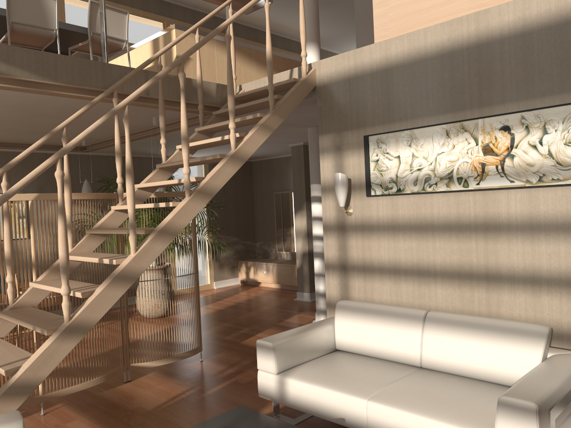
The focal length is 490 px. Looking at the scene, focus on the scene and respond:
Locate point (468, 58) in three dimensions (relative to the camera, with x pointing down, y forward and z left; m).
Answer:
(-1.05, 3.35, -1.24)

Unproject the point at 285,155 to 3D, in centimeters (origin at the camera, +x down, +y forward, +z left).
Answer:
(-109, 915, -1)

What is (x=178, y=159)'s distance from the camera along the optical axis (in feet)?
14.3

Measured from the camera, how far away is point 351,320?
11.6ft

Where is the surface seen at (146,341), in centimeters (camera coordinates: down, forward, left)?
(145, 561, 158)

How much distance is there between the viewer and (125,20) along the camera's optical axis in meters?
4.99

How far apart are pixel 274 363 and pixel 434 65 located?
7.69 feet

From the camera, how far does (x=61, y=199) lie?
273cm

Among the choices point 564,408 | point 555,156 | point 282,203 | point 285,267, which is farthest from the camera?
point 282,203

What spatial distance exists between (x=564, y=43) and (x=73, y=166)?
6.48 m

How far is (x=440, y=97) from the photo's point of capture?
3506mm

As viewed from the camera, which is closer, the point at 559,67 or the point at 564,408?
the point at 564,408

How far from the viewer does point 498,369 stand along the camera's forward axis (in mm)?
2801

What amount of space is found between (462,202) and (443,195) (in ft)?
0.48

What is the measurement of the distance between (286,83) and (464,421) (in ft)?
9.71

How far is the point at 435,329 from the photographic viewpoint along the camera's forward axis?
10.2ft

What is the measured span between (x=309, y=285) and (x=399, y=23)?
443 cm

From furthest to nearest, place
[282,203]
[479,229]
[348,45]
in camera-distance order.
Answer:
[348,45] → [282,203] → [479,229]

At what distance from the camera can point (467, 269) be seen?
342cm

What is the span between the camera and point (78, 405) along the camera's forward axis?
380 centimetres

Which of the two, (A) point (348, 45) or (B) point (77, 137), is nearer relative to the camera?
(B) point (77, 137)

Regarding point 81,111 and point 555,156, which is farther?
point 81,111

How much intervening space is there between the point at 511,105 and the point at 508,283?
1152 mm
